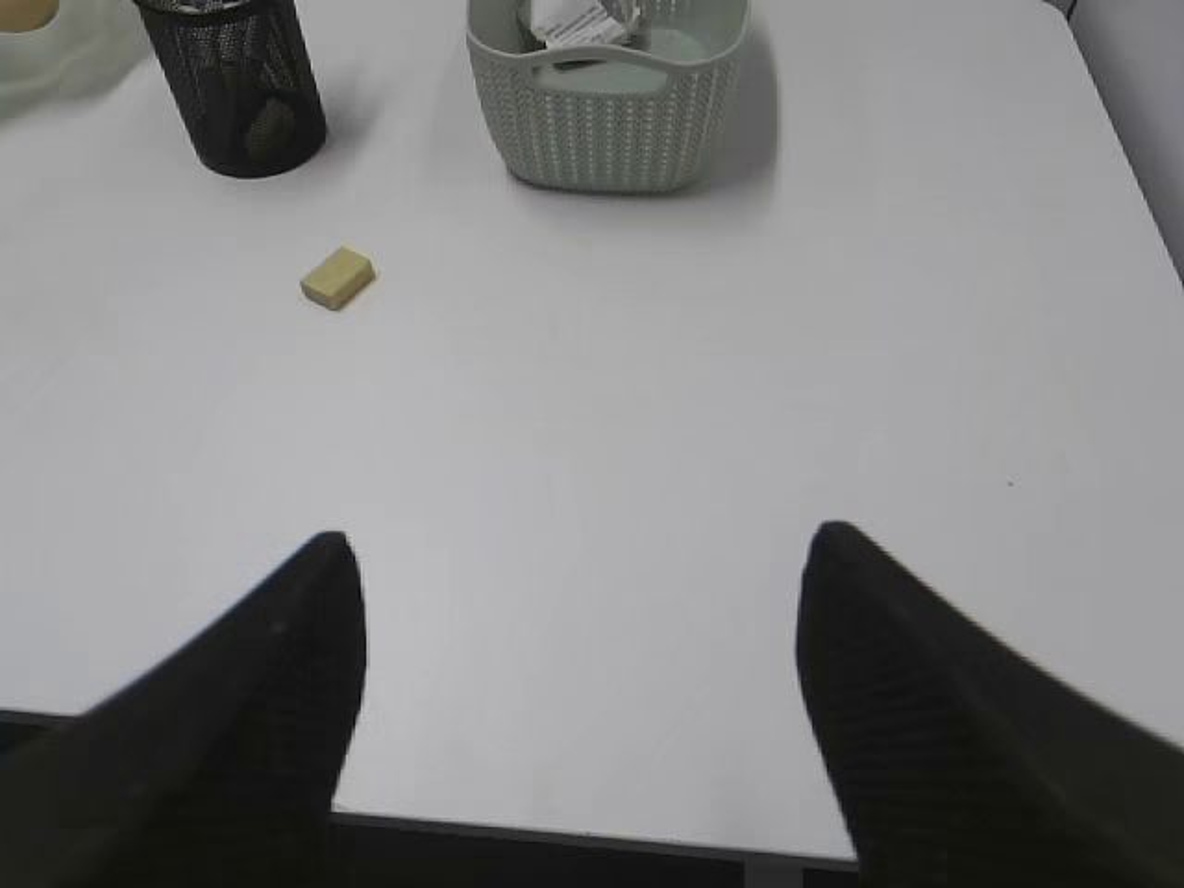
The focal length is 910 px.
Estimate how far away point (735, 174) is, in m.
0.530
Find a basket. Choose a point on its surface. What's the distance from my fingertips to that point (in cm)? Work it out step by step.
Where the fingertips would meet: pixel (587, 600), depth ≈ 12.1 cm
Basket: pixel (631, 121), depth ≈ 47.2 cm
Ahead = object depth − fingertip depth = 47.2 − 12.1 = 35.1 cm
Right of the fingertips ≈ 2.0 cm
Down from the fingertips ≈ -17.6 cm
Total distance = √(ahead² + right² + down²) = √(35.1² + 2.0² + (-17.6)²) = 39.3 cm
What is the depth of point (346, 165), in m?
0.539
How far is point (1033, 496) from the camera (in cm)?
39.7
